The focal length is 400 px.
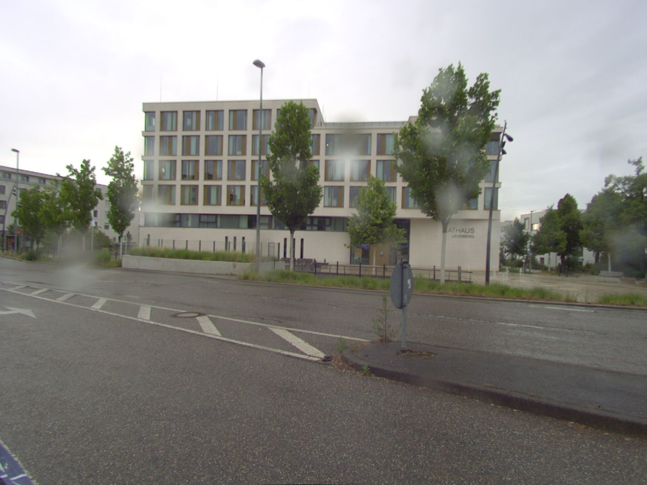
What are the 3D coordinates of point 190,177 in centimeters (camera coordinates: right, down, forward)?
(-1808, -863, 5391)

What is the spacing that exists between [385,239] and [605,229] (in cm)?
1982

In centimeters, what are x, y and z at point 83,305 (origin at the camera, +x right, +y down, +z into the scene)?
(-608, 156, 998)

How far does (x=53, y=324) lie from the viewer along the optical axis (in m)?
7.64

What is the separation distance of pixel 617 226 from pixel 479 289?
28543 mm

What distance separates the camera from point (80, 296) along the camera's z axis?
11.9 meters

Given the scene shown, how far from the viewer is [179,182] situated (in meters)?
53.7

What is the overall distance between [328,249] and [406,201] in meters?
12.6

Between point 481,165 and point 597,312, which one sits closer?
point 597,312

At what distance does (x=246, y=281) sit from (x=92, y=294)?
20.8 feet

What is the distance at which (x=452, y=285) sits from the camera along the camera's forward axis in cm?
1267

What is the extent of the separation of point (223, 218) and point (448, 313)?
47.5m

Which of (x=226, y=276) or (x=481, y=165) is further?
(x=226, y=276)

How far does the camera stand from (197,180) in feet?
176

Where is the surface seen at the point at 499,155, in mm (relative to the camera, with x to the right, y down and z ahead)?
(9257, -4449, 21741)

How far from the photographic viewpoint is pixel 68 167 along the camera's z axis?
27657 mm

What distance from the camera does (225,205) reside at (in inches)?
2086

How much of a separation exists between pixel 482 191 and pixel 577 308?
5.40m

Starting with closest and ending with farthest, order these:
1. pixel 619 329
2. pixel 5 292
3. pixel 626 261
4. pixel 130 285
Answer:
pixel 619 329 → pixel 5 292 → pixel 130 285 → pixel 626 261

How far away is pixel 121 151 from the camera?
25.5m

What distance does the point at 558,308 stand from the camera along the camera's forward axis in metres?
10.5

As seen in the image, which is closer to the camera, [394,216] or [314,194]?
[314,194]

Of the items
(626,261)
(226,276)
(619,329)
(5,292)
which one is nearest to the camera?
(619,329)
